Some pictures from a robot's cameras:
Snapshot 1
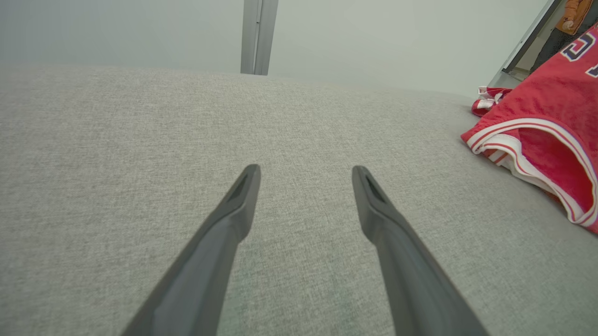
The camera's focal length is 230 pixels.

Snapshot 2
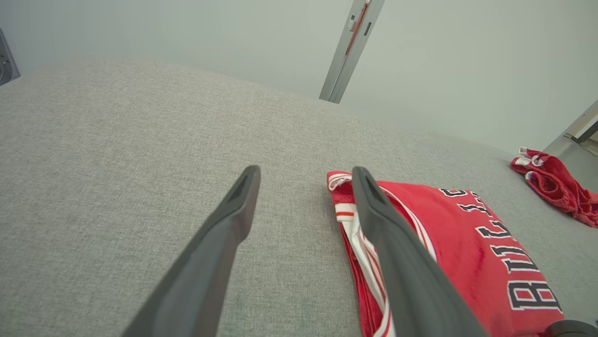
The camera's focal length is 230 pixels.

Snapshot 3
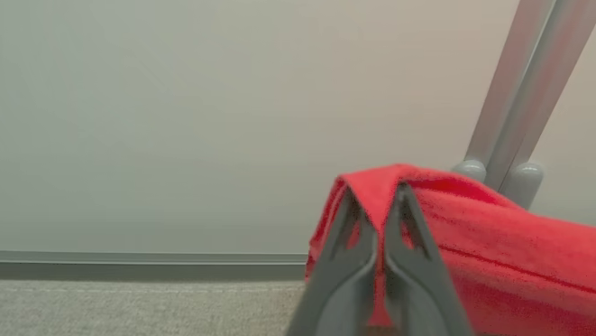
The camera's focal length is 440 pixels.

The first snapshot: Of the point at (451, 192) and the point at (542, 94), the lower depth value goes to the point at (451, 192).
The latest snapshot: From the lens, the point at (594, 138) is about 16.3 inches away.
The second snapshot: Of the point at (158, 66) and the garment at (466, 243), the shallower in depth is the garment at (466, 243).
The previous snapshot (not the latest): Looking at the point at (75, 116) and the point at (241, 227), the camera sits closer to the point at (241, 227).
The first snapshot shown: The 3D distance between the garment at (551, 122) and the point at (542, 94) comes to 1.6 inches.
